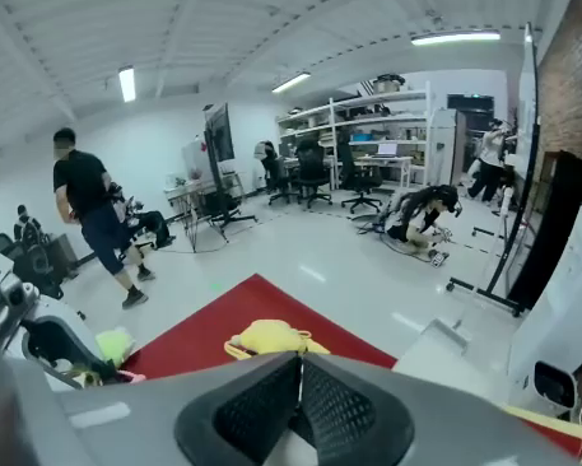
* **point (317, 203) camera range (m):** 3.56
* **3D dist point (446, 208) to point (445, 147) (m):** 3.52
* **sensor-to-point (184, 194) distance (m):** 2.54
